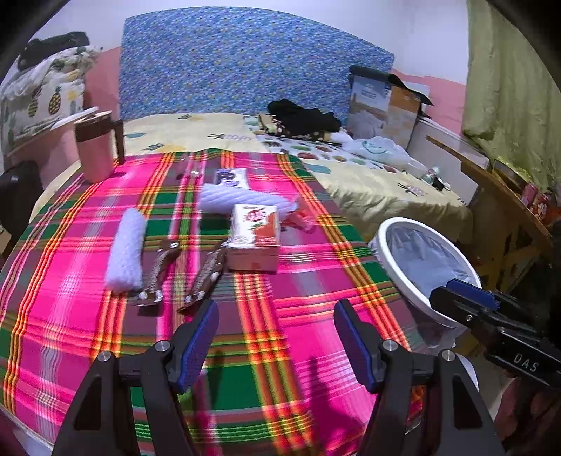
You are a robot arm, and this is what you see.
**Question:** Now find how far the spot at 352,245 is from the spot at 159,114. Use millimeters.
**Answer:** About 1465 mm

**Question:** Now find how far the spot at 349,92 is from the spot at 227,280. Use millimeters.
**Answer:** About 1651 mm

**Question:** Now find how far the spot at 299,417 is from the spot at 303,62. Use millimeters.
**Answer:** About 1635 mm

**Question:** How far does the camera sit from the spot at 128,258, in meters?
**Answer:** About 0.175 m

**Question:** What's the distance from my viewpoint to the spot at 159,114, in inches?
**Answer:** About 42.2 in

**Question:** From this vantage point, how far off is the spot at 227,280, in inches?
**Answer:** About 8.3 in

